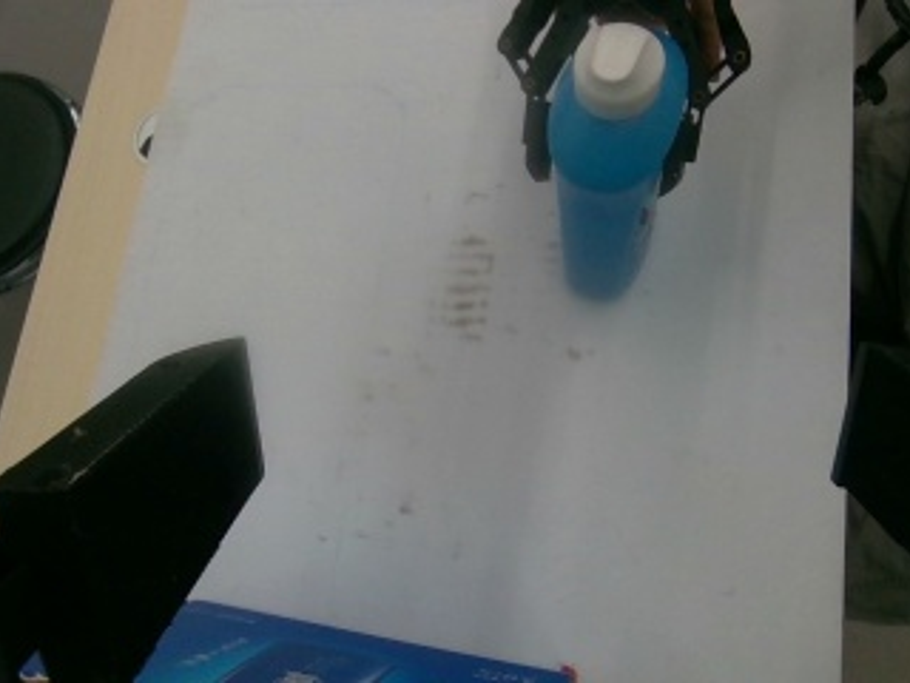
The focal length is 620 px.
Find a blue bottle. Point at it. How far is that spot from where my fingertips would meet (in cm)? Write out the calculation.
Where the fingertips would meet: at (536, 383), depth ≈ 11.4 cm
Blue bottle: at (618, 106), depth ≈ 22.2 cm
Forward = object depth - fingertip depth = 22.2 - 11.4 = 10.8 cm
Right of the fingertips ≈ 3.9 cm
Down from the fingertips ≈ -9.2 cm
Distance = √(forward² + right² + down²) = √(10.8² + 3.9² + (-9.2)²) = 14.7 cm
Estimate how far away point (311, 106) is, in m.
0.47
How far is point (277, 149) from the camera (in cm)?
46.4
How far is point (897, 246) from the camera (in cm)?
49.8
